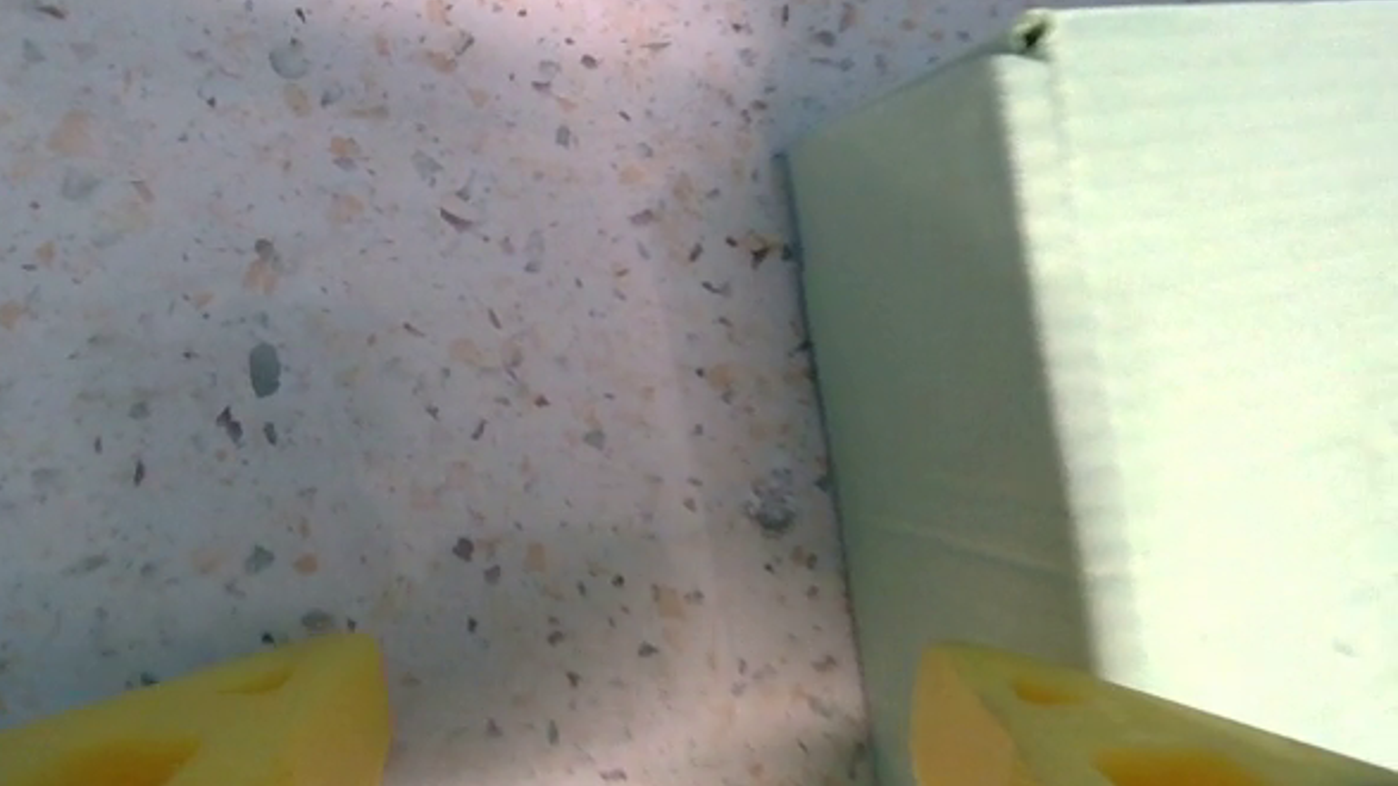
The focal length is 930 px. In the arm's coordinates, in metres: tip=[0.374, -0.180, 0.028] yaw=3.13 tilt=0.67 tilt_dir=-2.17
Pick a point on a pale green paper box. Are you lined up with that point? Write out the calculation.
Pale green paper box: at (1103, 246)
Where the gripper would land if lowered vertically: (586, 644)
Gap right in the image ≈ 0.035 m
Gap up in the image ≈ 0.042 m
Image right, in the arm's axes = (cos(yaw), sin(yaw)) = (cos(3.13), sin(3.13)) = (-1.000, 0.012)
Image up, in the arm's axes = (-sin(yaw), cos(yaw)) = (-0.012, -1.000)
Move = gap right × image right + gap up × image up = 0.035 × (-1.000, 0.012) + 0.042 × (-0.012, -1.000) = (-0.036, -0.042) m
Target = tip + move = (0.374, -0.180) + (-0.036, -0.042) = (0.338, -0.222) m
Length of the move = √((-0.036)² + (-0.042)²) = 0.055 m
Lined up (within 0.02 m)? 0.055 ≥ 0.02, so no
